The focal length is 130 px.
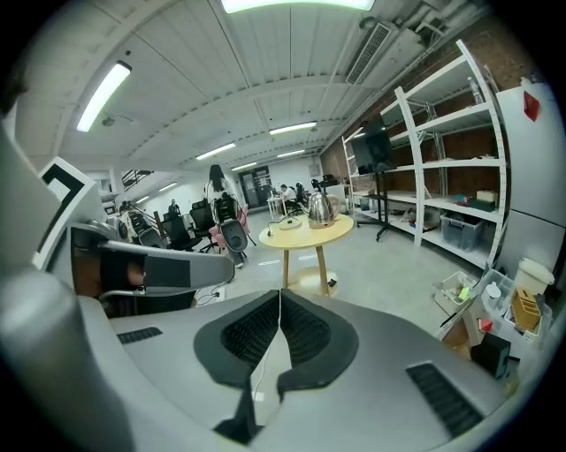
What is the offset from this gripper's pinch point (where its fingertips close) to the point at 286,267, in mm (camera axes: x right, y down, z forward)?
(51, 262, 814)

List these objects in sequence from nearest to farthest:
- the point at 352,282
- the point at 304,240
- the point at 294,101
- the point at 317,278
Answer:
the point at 304,240, the point at 317,278, the point at 352,282, the point at 294,101

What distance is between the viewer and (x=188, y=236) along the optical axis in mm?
2599

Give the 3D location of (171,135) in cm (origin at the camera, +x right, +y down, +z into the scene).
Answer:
(-251.1, -200.7, 221.3)

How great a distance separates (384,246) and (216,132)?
4370mm

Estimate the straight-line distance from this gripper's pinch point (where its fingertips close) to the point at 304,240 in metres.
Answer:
0.53

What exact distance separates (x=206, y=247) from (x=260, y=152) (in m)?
4.49

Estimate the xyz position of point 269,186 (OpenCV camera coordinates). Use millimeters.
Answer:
(-490, -1553, 5604)

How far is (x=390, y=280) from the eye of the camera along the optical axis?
1006 millimetres

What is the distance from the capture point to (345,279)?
1228 mm

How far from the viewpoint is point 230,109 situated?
7.176 feet

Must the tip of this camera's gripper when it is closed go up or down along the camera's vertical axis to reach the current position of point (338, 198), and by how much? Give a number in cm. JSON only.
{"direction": "up", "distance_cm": 20.0}

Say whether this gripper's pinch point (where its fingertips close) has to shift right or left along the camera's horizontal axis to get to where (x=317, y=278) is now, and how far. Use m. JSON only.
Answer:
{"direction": "right", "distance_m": 0.291}

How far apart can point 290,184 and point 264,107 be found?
3406mm

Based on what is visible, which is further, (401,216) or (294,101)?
(294,101)

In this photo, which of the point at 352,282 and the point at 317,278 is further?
the point at 352,282

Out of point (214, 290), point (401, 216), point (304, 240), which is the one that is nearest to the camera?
point (304, 240)

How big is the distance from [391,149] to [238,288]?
2.44 m

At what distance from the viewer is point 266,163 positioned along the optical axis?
5.46m

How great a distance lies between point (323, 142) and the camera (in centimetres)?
522.1

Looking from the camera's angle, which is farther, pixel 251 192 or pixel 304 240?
pixel 251 192

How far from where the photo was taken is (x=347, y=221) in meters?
0.74

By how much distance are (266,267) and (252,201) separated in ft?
14.05

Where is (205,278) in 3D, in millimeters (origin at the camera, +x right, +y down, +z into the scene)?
(-58, 43, 90)

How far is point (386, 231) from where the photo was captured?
192.8 centimetres

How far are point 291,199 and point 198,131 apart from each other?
343.9 centimetres

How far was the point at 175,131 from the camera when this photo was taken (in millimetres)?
2141
